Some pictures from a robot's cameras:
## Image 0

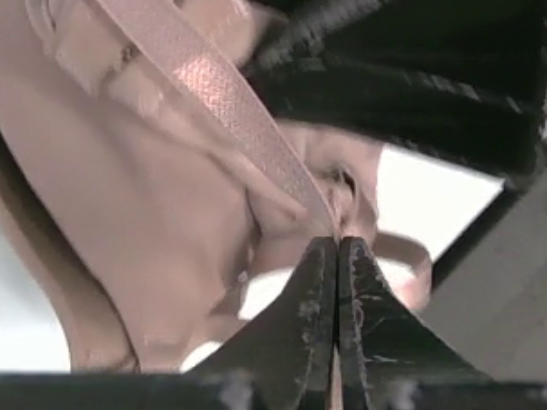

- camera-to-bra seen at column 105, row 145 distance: 187 mm
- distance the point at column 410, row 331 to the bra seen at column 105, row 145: 116 mm
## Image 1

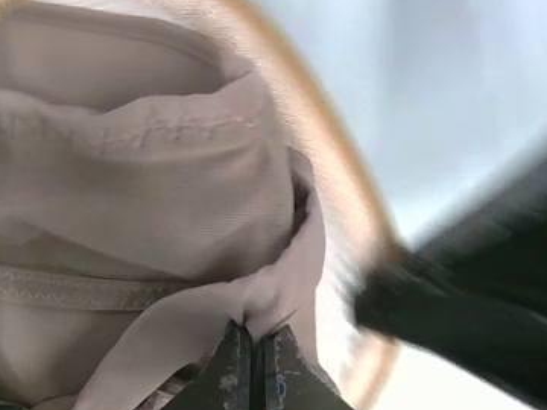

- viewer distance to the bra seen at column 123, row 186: 141 mm
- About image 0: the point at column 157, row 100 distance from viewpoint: 169 mm
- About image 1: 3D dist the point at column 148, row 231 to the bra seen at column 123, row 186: 12 mm
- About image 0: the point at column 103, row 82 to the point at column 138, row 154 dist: 24 mm
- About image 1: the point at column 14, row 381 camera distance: 140 mm
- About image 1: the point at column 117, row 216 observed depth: 140 mm
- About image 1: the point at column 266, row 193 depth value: 147 mm
